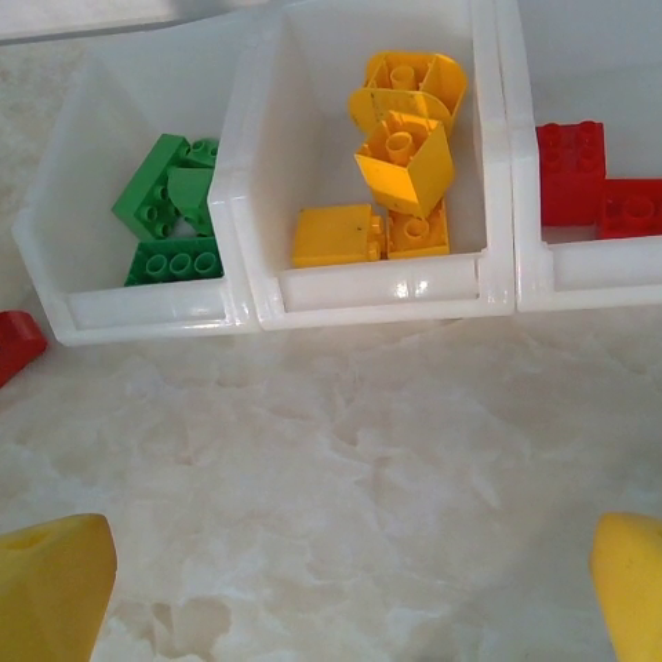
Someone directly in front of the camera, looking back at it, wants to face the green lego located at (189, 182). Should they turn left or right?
Right.
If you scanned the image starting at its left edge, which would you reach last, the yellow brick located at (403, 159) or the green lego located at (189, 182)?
The yellow brick.
